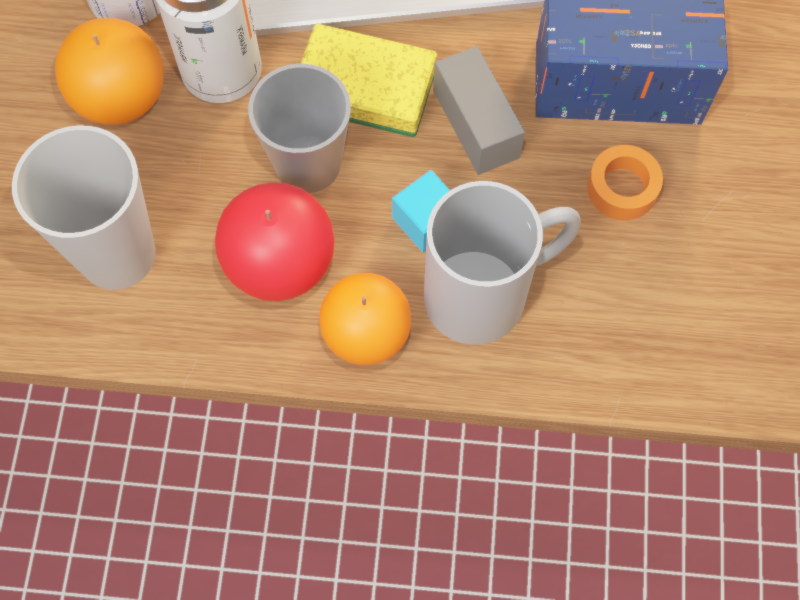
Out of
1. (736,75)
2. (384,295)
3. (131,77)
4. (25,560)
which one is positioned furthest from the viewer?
(25,560)

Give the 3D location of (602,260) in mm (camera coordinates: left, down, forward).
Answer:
(-142, -28, 804)

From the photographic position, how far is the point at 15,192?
69.6 cm

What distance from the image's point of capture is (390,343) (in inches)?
29.05

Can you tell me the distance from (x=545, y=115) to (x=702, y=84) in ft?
0.374

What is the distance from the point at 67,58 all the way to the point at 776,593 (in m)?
1.188

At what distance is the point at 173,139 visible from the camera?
2.749 ft

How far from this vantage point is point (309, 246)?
73.9 cm

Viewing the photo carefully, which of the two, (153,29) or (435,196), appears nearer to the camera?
(435,196)

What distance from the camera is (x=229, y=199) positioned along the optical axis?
32.30 inches

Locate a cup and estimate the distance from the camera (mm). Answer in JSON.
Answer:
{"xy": [83, 198], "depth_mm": 774}

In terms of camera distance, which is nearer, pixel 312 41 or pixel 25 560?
pixel 312 41

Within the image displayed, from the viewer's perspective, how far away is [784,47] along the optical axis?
86.7 cm

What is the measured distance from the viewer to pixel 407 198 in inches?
30.80

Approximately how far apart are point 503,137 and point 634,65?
100 mm

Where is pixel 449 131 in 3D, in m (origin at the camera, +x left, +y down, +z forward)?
(-0.036, -0.123, 0.841)

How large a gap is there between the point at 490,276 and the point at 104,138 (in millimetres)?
273

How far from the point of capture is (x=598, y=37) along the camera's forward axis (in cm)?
78.2
